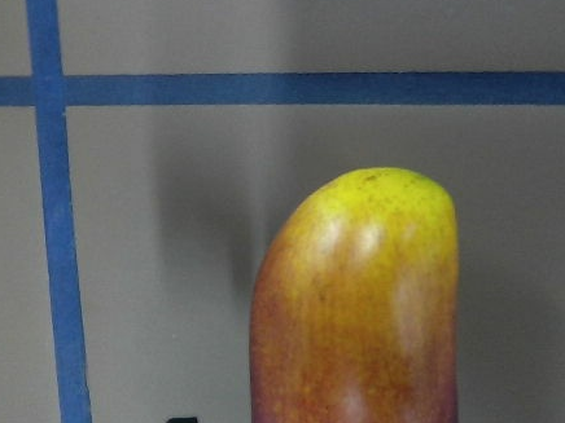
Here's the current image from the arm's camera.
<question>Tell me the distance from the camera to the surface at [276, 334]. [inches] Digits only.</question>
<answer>6.4</answer>
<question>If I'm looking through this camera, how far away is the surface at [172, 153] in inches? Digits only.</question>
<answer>8.3</answer>
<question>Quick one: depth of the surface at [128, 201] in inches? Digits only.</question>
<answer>8.5</answer>
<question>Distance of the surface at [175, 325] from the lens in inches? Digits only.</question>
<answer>8.8</answer>
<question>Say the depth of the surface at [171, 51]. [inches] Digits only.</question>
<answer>8.0</answer>
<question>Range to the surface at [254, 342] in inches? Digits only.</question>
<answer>6.9</answer>
